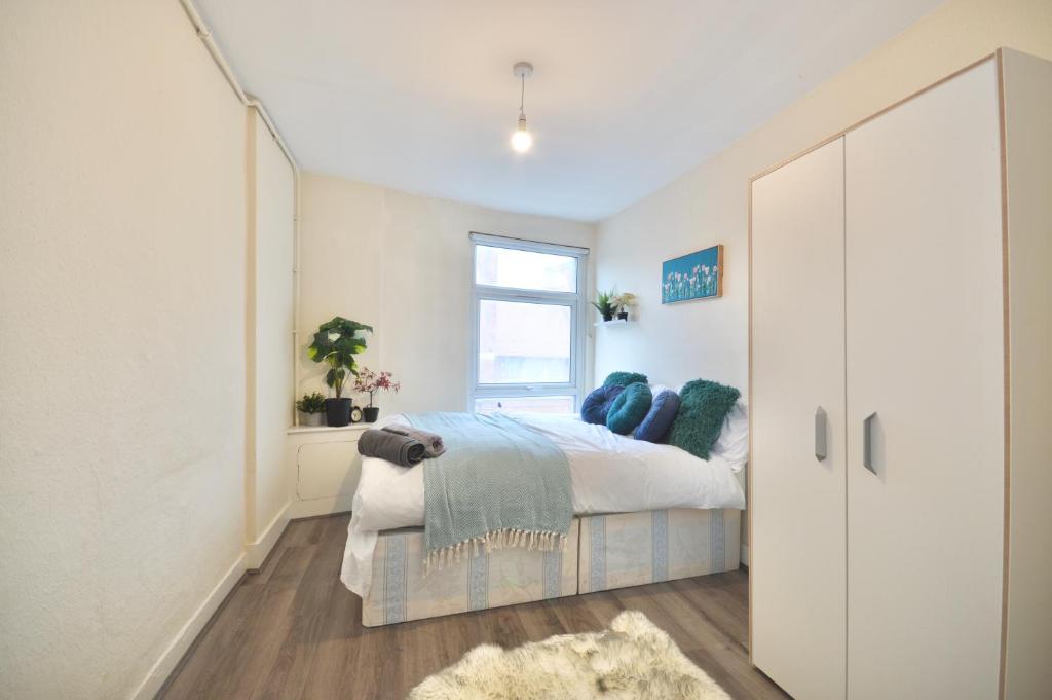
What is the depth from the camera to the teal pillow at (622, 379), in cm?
337.9
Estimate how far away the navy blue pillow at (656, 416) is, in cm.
252.7
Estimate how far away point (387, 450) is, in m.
2.002
